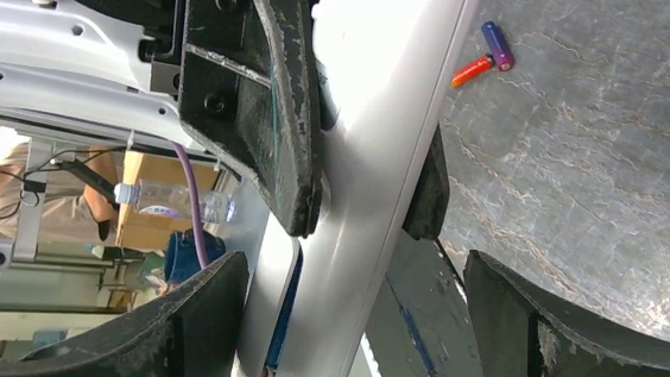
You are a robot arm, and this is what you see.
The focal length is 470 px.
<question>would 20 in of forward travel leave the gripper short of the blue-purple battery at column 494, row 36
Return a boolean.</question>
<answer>false</answer>
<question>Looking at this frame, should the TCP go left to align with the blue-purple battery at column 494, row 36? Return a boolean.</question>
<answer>false</answer>
